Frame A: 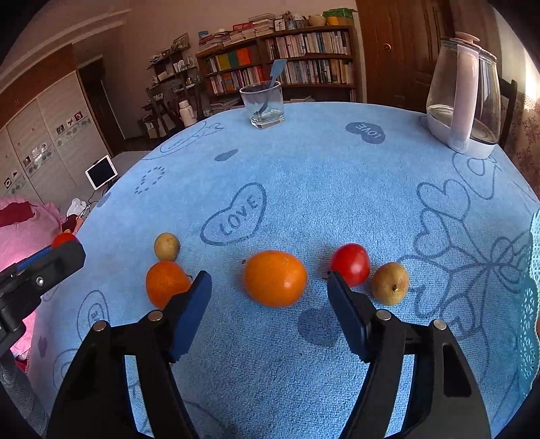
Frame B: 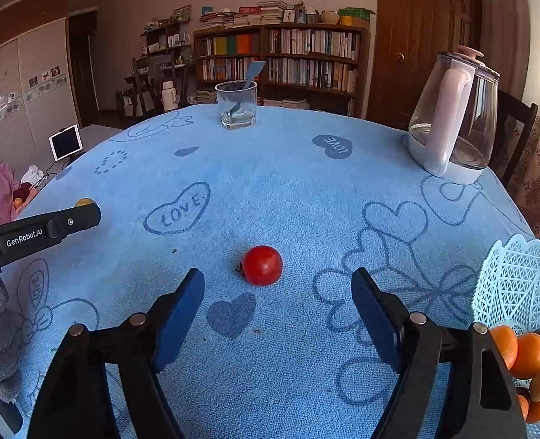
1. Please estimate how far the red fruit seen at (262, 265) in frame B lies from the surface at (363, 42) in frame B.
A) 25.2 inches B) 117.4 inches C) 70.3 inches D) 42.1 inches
C) 70.3 inches
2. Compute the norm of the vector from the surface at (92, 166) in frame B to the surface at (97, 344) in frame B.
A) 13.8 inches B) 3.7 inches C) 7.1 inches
A) 13.8 inches
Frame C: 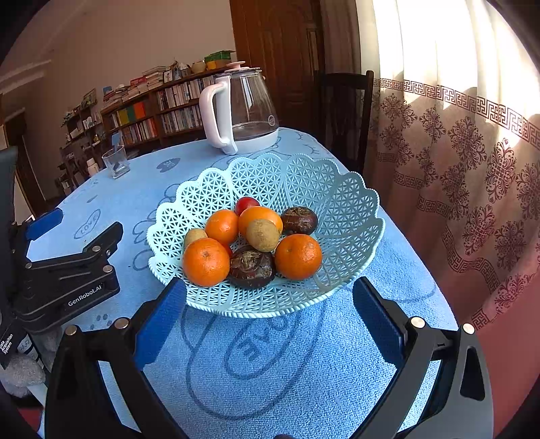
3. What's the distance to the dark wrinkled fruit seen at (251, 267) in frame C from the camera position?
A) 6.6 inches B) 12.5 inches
A) 6.6 inches
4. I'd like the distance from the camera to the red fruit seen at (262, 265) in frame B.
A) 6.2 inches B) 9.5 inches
A) 6.2 inches
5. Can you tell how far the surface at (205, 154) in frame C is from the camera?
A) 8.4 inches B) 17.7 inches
B) 17.7 inches
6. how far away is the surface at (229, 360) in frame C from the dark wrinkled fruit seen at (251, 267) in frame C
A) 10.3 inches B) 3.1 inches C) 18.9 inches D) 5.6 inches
B) 3.1 inches
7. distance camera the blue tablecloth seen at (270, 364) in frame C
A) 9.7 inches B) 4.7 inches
B) 4.7 inches
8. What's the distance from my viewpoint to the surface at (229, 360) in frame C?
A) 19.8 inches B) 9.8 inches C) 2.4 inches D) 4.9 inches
D) 4.9 inches
